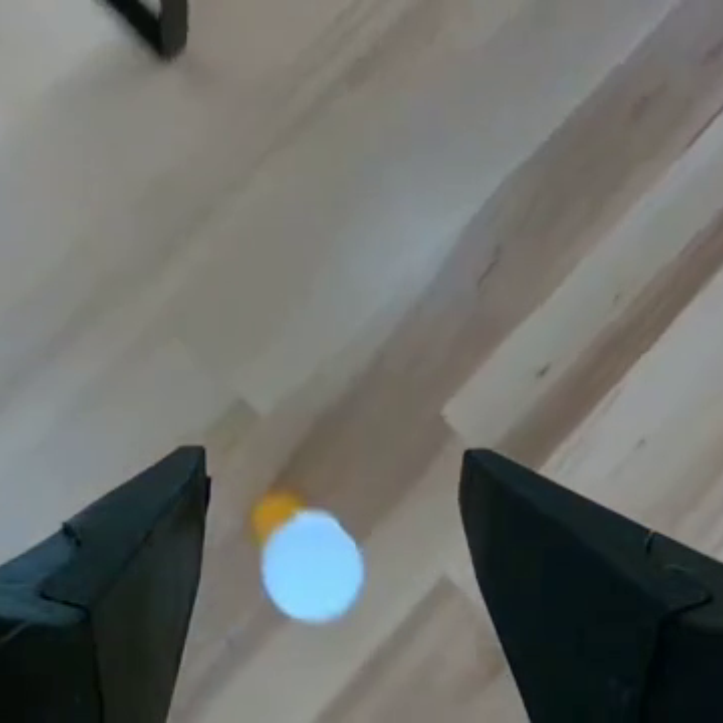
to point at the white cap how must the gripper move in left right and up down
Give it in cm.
0.4 to the left; 4.9 down
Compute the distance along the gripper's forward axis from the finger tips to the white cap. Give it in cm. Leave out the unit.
4.4
